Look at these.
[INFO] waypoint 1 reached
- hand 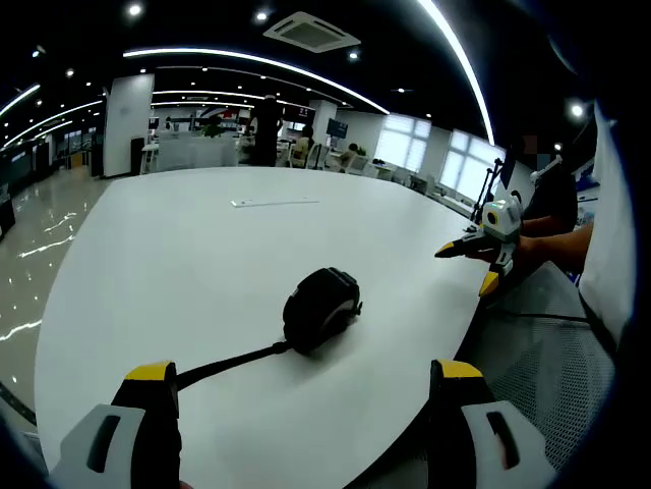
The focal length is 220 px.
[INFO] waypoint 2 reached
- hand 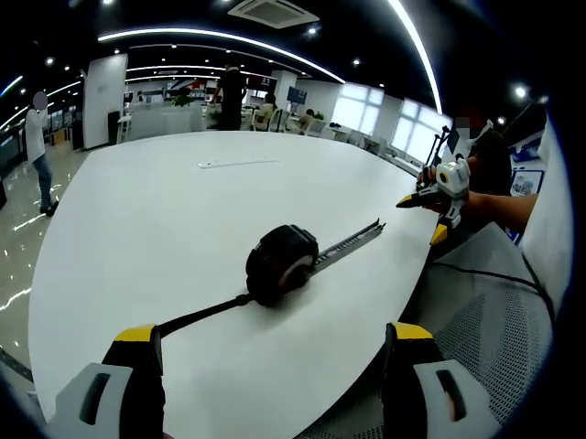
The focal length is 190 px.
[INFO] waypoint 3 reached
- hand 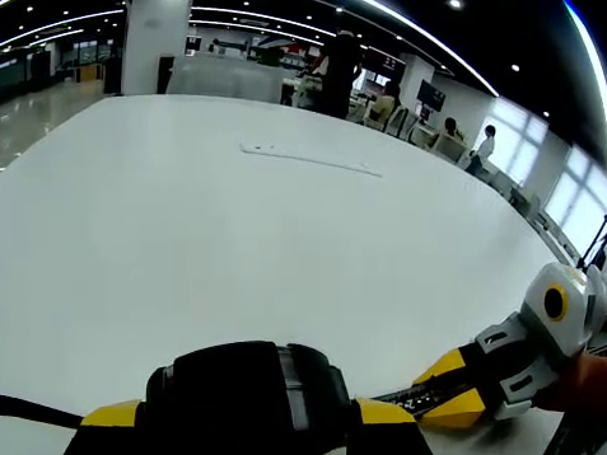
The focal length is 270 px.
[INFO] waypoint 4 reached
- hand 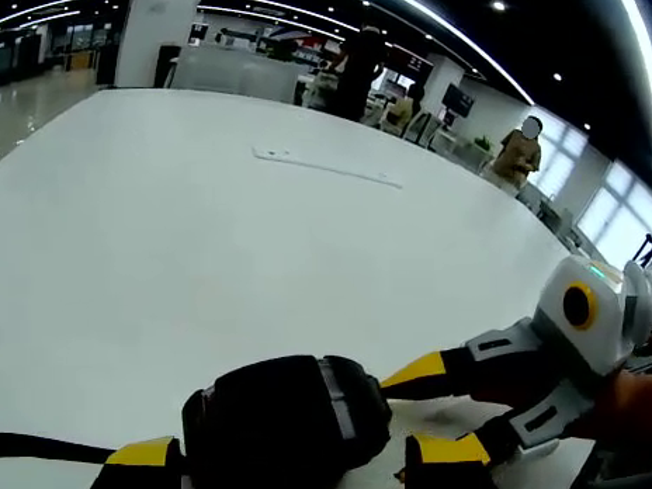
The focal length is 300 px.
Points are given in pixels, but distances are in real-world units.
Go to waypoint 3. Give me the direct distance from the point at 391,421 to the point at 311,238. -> 0.221m
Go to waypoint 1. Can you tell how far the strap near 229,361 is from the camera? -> 0.192m
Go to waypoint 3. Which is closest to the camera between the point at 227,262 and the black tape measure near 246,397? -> the black tape measure near 246,397
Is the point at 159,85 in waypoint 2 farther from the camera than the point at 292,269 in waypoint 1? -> yes
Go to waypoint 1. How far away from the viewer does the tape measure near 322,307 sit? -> 0.198m
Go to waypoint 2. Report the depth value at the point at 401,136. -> 4.407m
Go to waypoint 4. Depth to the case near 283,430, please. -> 0.069m
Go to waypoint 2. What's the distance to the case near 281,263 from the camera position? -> 0.187m
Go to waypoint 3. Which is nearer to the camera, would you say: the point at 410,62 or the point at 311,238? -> the point at 311,238
